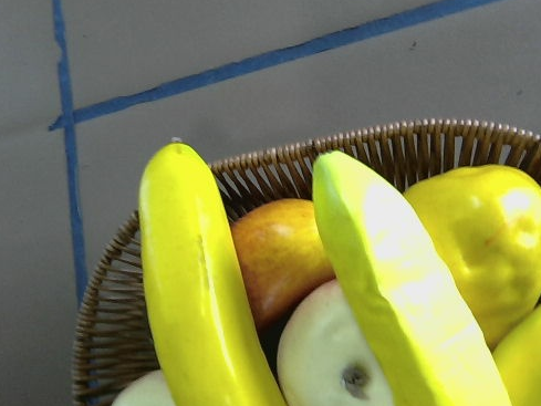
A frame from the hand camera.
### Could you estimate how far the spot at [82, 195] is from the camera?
Depth: 13 inches.

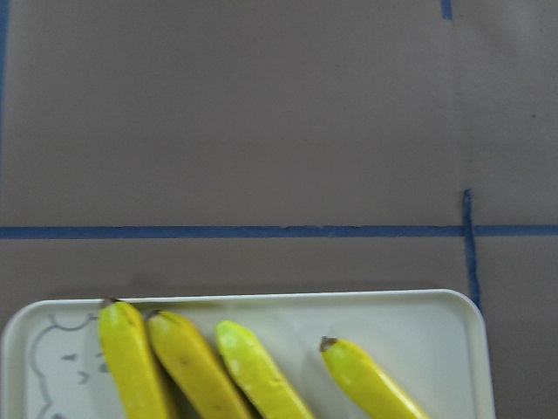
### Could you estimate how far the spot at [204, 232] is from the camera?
Depth: 13 inches.

